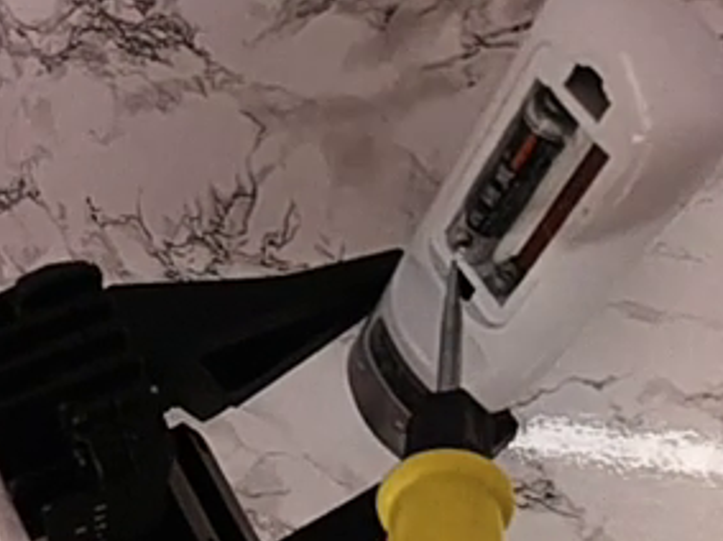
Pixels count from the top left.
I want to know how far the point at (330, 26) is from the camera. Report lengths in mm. It's 330 mm away.
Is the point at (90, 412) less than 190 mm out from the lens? Yes.
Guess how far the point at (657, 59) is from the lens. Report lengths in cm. About 13.9 cm.
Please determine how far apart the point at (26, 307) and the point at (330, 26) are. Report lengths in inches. About 9.3 in, straight-line.
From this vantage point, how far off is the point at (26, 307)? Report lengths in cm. Maybe 12.0 cm.
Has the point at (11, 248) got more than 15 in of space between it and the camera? Yes.
